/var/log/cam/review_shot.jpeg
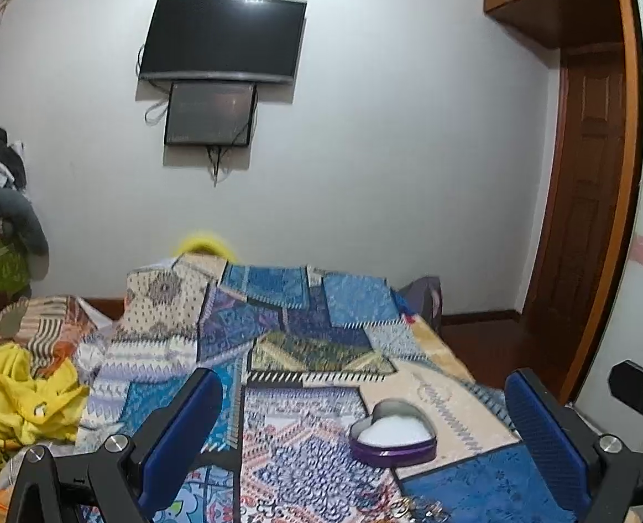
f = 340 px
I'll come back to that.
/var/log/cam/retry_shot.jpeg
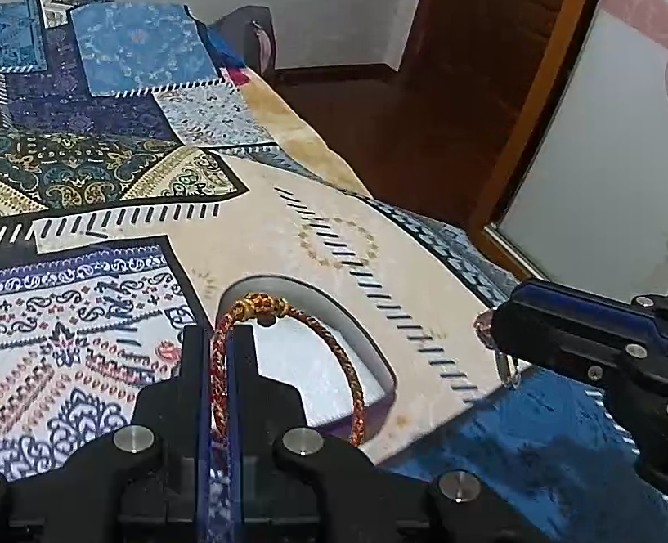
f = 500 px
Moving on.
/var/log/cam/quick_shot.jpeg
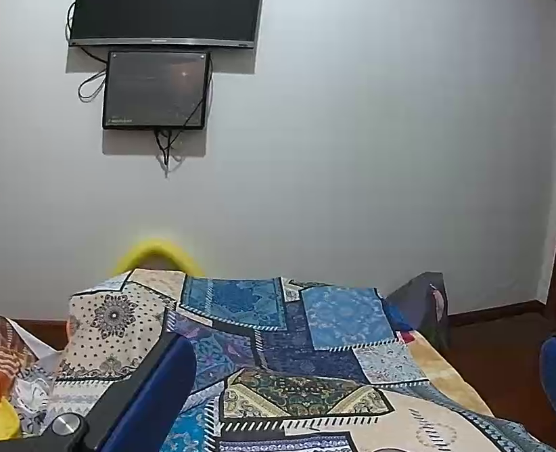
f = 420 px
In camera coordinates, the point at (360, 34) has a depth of 5.2 ft.
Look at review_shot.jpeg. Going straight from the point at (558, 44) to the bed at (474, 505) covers 8.5 ft.
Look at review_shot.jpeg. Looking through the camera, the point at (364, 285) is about 3.3 ft away.
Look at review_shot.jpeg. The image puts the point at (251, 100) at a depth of 4.5 ft.
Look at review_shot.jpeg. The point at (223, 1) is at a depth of 3.9 ft.
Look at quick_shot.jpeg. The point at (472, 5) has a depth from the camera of 5.4 ft.
